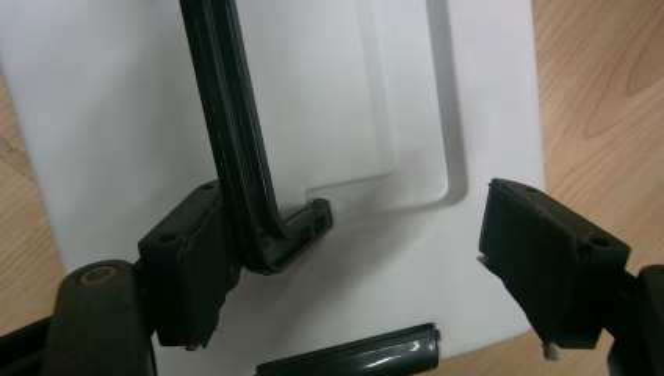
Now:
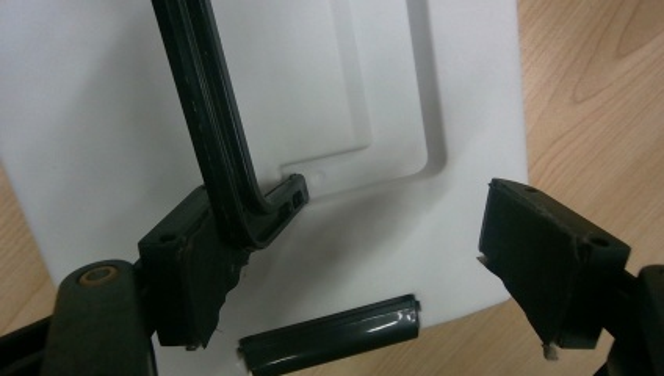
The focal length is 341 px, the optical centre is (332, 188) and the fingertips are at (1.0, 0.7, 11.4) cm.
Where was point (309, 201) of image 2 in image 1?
[333, 226]
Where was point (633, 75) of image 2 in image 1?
[642, 112]
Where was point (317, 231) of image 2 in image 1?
[338, 256]
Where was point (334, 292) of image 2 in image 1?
[352, 318]
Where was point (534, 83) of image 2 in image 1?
[548, 117]
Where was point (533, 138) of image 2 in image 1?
[548, 170]
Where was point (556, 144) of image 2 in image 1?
[570, 176]
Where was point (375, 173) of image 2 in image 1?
[398, 199]
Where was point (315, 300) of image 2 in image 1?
[333, 326]
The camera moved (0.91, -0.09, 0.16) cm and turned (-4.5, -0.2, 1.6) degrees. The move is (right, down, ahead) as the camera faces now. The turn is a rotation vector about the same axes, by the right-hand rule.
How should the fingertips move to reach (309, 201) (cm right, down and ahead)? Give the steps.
Same point in image 1: (333, 226)
Lens distortion: small
Corrected for the turn = (333, 226) rotated by (4.5, 0.2, -1.6) degrees = (335, 199)
Parallax in x = 335 - 309 = 26 px
Pixels from centre = 335 - 332 = 3 px
Depth = (focal length * move right - pixels from centre * move ahead) / parallax = (341 * 0.91 - 3 * 0.16) / 26 = (310.31 - 0.48) / 26 = 309.83 / 26 = 11.9 cm
Right of the camera = (x - centre x) * depth / focal length = (309 - 332) * 11.9 / 341 = -0.8 cm
Down from the camera = (y - centre y) * depth / focal length = (201 - 188) * 11.9 / 341 = 0.5 cm
From the fingertips = (right, down, depth) - fingertips = (-0.8, 0.5, 11.9) - (1.0, 0.7, 11.4) = (-1.8, -0.2, 0.5) cm
Between the fingers? maybe
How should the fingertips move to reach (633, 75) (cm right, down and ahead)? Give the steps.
Same point in image 1: (642, 112)
Lens distortion: small, but the shift is too small to rely on once the turn is undone
Estimated depth: about 15.6 cm
Right of the camera = (x - centre x) * depth / focal length = (633 - 332) * 15.6 / 341 = 13.8 cm
Down from the camera = (y - centre y) * depth / focal length = (75 - 188) * 15.6 / 341 = -5.2 cm
From the fingertips = (right, down, depth) - fingertips = (13.8, -5.2, 15.6) - (1.0, 0.7, 11.4) = (12.8, -5.9, 4.2) cm
Between the fingers? no
